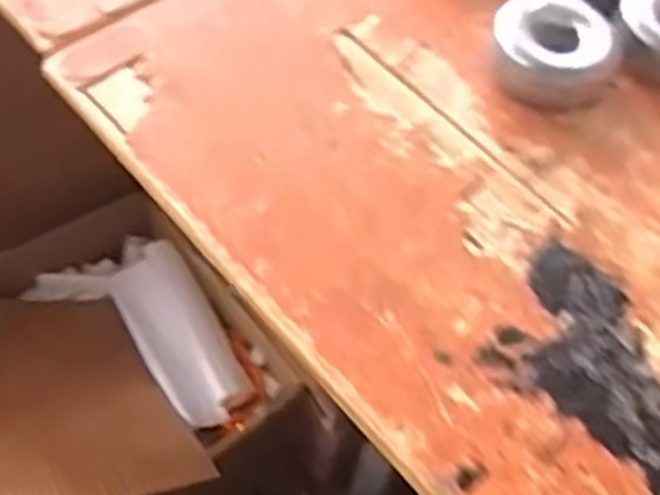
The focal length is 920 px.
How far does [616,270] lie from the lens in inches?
19.99

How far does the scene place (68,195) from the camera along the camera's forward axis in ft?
3.20

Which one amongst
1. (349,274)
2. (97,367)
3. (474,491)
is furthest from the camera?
(97,367)

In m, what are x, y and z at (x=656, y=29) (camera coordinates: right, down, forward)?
(0.202, -0.135, 0.581)

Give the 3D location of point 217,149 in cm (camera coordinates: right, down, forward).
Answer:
(-6.5, -5.6, 52.5)

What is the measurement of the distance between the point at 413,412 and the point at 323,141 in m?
0.17

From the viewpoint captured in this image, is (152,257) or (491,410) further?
(152,257)

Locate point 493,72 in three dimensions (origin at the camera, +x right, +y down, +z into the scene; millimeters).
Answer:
(102, -109, 581)

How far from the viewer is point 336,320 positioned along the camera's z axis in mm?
469

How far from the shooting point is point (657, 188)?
21.27 inches

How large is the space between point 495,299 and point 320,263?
9.4 cm

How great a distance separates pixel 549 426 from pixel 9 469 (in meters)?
0.52

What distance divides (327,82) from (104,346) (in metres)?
0.47

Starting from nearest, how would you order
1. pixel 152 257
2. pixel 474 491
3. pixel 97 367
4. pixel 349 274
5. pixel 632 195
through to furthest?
pixel 474 491, pixel 349 274, pixel 632 195, pixel 97 367, pixel 152 257

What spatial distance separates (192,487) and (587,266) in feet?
1.50

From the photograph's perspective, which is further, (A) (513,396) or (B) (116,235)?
(B) (116,235)

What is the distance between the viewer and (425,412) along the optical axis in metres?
0.45

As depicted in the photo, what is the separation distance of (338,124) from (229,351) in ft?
1.50

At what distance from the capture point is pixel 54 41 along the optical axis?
562mm

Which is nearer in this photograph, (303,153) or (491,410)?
(491,410)

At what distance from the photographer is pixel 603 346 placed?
1.563 ft

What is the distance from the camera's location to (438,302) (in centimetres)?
48.4

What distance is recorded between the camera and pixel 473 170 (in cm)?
53.7
